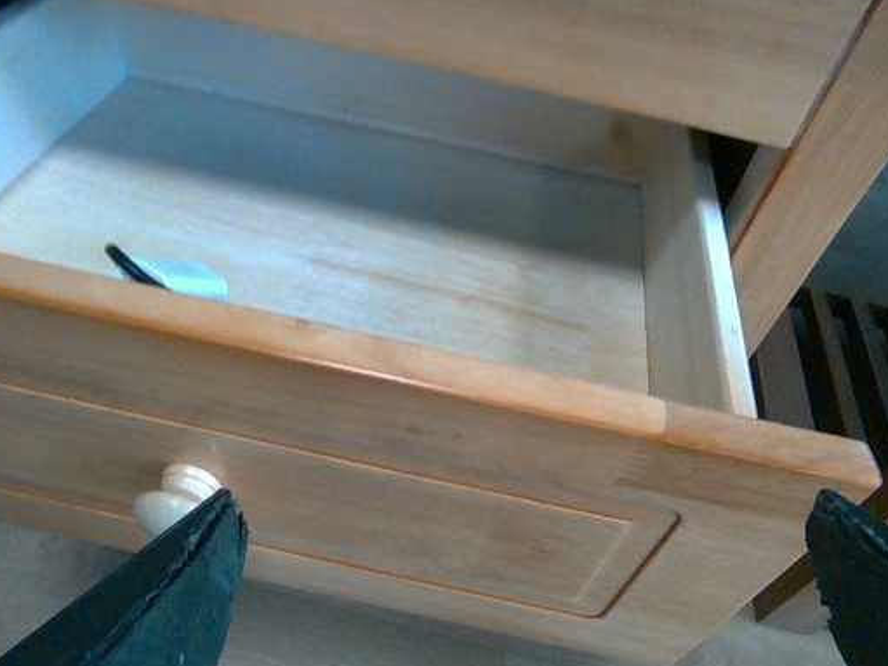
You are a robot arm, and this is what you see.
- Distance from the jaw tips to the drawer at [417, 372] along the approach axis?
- Approximately 8.0 cm
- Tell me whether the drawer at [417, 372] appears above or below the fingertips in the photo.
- Above
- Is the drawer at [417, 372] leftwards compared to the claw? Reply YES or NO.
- YES
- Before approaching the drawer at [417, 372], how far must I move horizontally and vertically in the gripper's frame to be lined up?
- Left: 1.7 cm, down: 2.6 cm
